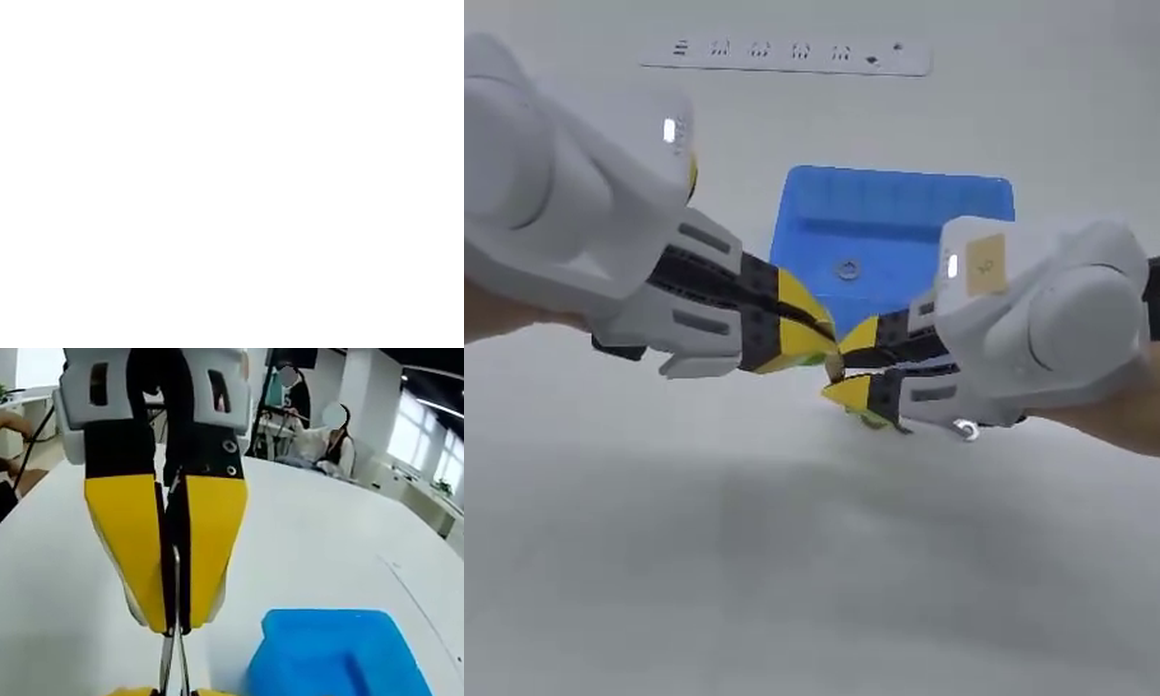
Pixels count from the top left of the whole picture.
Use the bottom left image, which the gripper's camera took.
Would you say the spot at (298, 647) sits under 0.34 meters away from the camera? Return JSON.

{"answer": true}

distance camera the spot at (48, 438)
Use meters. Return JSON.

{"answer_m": 3.292}

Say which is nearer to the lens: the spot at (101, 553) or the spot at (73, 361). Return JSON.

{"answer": "spot at (73, 361)"}

